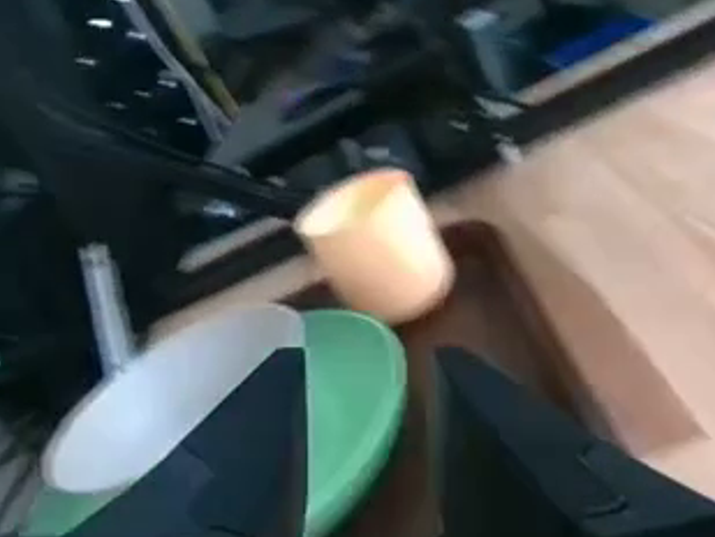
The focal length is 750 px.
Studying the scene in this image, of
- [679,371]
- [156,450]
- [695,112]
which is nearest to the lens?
[679,371]

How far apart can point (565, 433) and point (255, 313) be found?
1.402 ft

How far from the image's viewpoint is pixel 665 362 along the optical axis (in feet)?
1.278

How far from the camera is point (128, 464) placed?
0.485m

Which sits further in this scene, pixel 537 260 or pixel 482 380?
pixel 537 260

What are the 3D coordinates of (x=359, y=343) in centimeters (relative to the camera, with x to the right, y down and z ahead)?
(0.0, 4.8, 48.5)

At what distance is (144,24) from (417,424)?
3.793 metres

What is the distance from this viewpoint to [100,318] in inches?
29.58

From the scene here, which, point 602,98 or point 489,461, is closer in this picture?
point 489,461

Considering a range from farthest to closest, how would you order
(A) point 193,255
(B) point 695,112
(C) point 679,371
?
(A) point 193,255 → (B) point 695,112 → (C) point 679,371

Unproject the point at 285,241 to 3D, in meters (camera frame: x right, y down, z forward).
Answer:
(-0.079, -0.029, 0.809)

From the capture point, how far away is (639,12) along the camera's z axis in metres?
3.354

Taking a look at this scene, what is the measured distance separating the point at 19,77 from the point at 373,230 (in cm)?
44.9

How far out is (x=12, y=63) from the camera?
0.723m

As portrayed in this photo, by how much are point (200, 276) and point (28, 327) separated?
23.7 cm

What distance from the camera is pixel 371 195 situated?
569 mm

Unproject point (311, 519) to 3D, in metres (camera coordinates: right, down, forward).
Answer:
(-0.022, 0.115, 0.346)

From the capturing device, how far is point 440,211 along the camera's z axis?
71.6 cm

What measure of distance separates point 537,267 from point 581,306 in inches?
2.85

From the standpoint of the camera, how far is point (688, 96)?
678 mm

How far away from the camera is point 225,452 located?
0.071 m

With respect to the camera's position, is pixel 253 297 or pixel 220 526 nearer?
pixel 220 526

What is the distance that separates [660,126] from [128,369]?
0.476 meters
